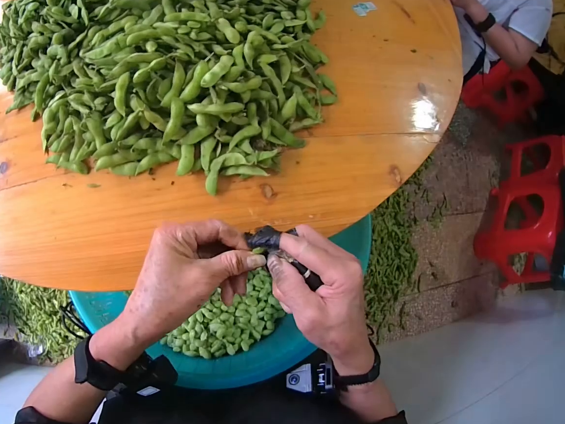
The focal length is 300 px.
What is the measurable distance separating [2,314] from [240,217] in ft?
4.13

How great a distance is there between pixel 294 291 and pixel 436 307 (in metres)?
1.31

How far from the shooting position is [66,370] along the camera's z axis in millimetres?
209

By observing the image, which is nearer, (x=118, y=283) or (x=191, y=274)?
(x=191, y=274)

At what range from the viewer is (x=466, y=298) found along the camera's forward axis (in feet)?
4.22

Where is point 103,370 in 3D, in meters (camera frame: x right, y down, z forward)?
(-0.153, 0.144, 0.205)

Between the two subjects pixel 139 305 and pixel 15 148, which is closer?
pixel 139 305

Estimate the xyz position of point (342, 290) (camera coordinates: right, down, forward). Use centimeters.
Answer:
(5.0, 6.1, 23.0)

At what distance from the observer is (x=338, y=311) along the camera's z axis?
0.741ft

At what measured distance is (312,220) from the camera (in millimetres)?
313

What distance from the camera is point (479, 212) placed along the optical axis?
133.1 centimetres

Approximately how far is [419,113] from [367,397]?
35.4 cm

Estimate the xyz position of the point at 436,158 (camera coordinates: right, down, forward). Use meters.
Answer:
(0.770, -0.259, 1.313)

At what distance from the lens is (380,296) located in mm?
1132

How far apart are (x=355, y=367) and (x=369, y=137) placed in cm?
25.0

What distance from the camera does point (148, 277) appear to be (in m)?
0.21

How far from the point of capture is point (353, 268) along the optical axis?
23.1 centimetres

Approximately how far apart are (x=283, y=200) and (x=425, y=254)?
1.15m

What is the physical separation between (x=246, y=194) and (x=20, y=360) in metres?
1.24

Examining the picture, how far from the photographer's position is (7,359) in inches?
27.83

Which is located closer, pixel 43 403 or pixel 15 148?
pixel 43 403
